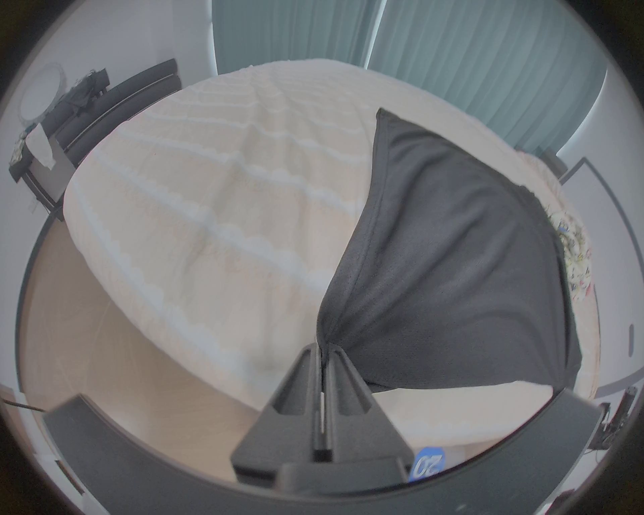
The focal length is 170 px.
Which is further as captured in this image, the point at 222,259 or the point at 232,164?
the point at 232,164

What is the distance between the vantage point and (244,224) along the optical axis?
0.135m

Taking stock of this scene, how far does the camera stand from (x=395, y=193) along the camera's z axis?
16.4cm

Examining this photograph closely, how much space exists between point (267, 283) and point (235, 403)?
8.5 centimetres

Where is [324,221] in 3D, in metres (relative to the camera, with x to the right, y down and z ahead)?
(0.003, -0.031, 0.145)

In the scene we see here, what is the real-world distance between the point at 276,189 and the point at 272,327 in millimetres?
120

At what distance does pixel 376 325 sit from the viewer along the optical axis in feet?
0.365

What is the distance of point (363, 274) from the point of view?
12.2 centimetres

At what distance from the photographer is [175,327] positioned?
3.77 inches

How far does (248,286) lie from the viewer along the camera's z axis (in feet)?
0.377

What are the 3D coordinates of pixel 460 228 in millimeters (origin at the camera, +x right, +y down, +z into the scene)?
(150, -31, 155)

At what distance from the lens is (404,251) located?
0.136 m

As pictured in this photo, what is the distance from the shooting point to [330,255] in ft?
0.433

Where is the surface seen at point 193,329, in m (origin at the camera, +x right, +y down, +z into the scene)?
(-0.087, 0.049, 0.097)

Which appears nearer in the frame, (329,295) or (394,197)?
(329,295)

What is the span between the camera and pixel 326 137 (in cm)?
20.7

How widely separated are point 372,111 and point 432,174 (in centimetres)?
22.1

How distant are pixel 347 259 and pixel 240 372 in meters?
0.105

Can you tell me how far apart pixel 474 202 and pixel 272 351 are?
0.910 feet

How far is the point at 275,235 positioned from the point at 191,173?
13.2 centimetres

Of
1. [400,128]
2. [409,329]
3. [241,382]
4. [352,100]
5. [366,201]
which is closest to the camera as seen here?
[241,382]

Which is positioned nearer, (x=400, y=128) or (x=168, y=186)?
(x=168, y=186)

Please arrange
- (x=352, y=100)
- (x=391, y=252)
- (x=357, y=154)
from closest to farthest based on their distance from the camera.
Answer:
(x=391, y=252) < (x=357, y=154) < (x=352, y=100)
